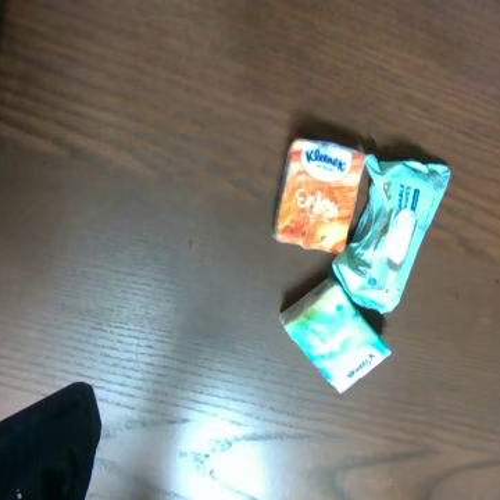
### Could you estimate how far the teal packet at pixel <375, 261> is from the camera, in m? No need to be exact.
It's about 0.33 m away.

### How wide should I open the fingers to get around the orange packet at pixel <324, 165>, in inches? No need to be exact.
2 in wide.

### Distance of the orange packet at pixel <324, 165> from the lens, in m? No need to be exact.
Roughly 0.31 m.

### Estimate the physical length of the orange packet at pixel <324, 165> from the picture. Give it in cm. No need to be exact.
7 cm.

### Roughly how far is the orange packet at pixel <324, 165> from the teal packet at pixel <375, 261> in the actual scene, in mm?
Somewhere around 78 mm.

